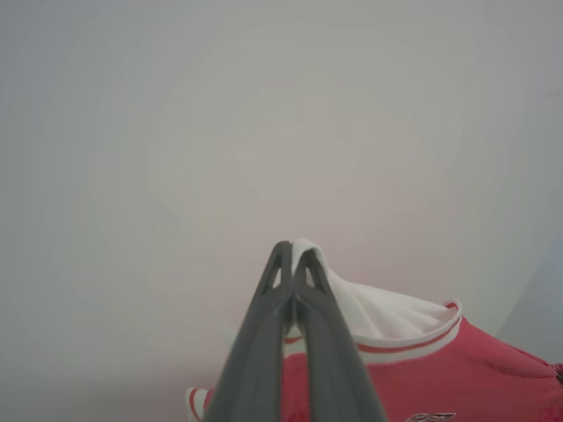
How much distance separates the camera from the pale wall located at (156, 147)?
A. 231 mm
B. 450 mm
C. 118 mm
A. 231 mm
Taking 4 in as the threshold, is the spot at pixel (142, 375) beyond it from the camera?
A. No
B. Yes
B. Yes
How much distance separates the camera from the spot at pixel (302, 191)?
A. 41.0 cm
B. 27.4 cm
B. 27.4 cm
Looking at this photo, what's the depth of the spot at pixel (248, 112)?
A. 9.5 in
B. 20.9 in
A. 9.5 in
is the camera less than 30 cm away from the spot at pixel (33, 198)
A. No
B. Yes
B. Yes
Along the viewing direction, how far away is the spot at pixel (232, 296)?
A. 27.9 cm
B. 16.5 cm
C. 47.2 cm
A. 27.9 cm
